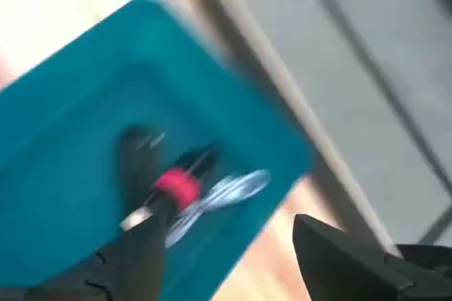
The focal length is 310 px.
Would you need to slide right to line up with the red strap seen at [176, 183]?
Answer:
no
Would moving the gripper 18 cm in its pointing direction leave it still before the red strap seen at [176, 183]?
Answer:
no
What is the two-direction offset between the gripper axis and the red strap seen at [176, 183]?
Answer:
3.0 cm to the left, 3.6 cm down
